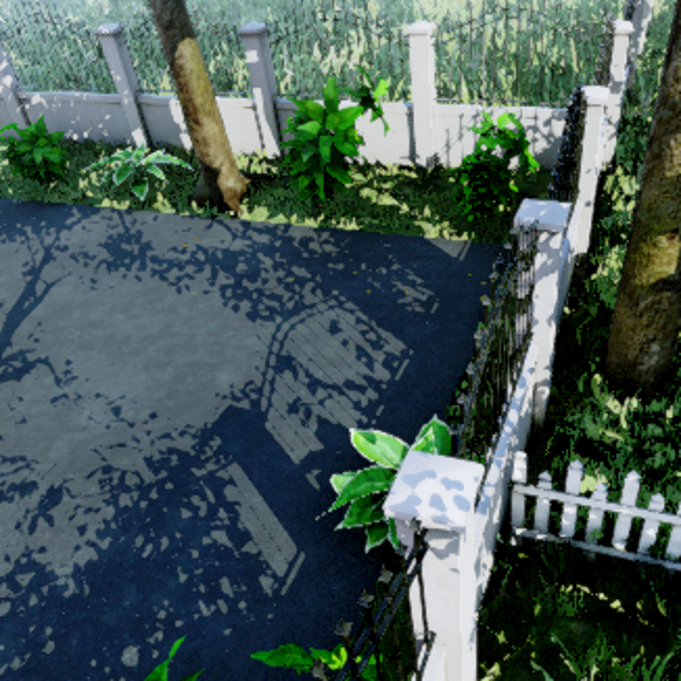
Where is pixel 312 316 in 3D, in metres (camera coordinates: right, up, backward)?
(-0.36, 0.31, -9.64)

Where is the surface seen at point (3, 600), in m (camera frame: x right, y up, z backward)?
(-3.12, -2.45, -6.42)

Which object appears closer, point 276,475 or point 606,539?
point 606,539

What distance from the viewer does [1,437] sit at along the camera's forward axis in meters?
8.37

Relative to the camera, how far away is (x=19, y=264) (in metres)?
12.1

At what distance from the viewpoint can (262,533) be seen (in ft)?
21.6

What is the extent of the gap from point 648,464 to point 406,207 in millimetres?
7192

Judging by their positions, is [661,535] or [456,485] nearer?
[456,485]

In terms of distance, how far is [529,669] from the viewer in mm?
5104

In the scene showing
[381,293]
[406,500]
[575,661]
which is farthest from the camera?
[381,293]

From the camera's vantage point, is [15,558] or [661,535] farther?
[15,558]

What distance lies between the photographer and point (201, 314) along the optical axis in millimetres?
10055

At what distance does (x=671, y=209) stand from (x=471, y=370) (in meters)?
3.32

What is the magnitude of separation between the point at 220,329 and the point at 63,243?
4.59 metres

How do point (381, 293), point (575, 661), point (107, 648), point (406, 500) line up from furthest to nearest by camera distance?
point (381, 293) → point (107, 648) → point (575, 661) → point (406, 500)

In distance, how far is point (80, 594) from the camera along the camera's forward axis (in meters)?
6.34

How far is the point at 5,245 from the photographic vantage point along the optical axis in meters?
12.8

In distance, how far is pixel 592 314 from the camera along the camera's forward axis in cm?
806

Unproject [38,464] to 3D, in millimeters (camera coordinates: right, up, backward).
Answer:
(-3393, -1446, -7889)

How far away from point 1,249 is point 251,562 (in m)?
8.96

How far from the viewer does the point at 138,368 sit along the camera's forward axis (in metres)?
9.15

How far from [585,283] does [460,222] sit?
3155 millimetres

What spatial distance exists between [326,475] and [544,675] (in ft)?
9.76
